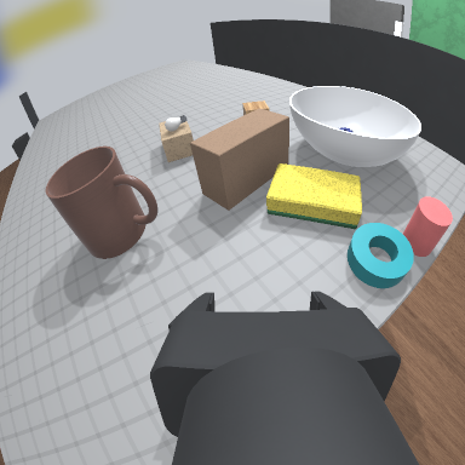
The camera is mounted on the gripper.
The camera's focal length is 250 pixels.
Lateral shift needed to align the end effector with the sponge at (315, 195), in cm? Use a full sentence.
The side-to-side move that centers the gripper on the sponge at (315, 195) is 6.4 cm right.
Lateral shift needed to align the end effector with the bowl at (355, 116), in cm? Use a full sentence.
The side-to-side move that centers the gripper on the bowl at (355, 116) is 18.6 cm right.
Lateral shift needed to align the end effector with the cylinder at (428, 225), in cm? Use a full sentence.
The side-to-side move that centers the gripper on the cylinder at (428, 225) is 16.5 cm right.
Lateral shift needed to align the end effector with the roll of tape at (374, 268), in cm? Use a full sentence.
The side-to-side move that centers the gripper on the roll of tape at (374, 268) is 10.5 cm right.
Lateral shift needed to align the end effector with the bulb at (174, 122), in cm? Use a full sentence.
The side-to-side move that centers the gripper on the bulb at (174, 122) is 11.7 cm left.
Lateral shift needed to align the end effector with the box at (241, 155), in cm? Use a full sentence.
The side-to-side move that centers the gripper on the box at (241, 155) is 1.5 cm left.
